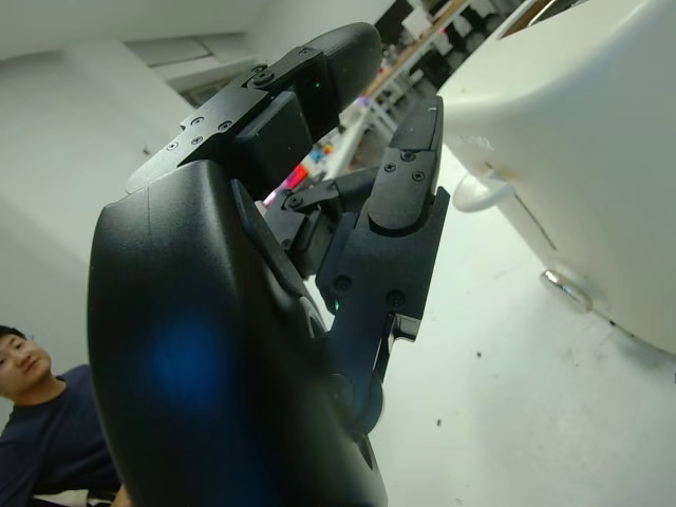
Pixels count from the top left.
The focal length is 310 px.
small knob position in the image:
(569, 290)
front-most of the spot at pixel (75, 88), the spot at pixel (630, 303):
spot at pixel (630, 303)
